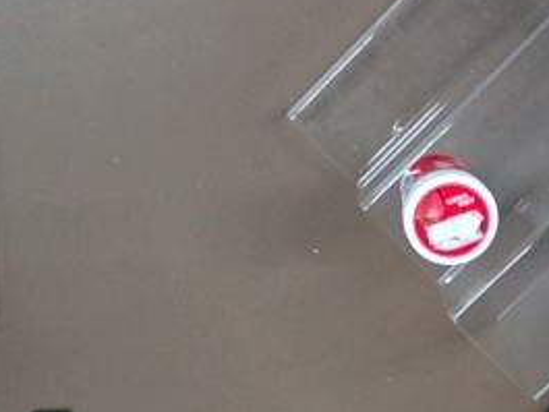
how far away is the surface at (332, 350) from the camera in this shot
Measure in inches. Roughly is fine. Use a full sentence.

The depth of the surface at (332, 350) is 26 in.

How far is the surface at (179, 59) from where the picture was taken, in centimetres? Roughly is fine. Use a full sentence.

In this image, the depth of the surface at (179, 59) is roughly 62 cm.

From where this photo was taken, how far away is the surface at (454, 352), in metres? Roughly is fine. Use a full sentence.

The estimated depth of the surface at (454, 352) from the camera is 0.65 m.

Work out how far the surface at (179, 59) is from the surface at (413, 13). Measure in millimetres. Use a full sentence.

Measured in 3D, the distance from the surface at (179, 59) to the surface at (413, 13) is 179 mm.

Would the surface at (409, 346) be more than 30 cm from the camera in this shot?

Yes

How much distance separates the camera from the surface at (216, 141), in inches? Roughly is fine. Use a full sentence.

The surface at (216, 141) appears at a camera distance of 25 in.

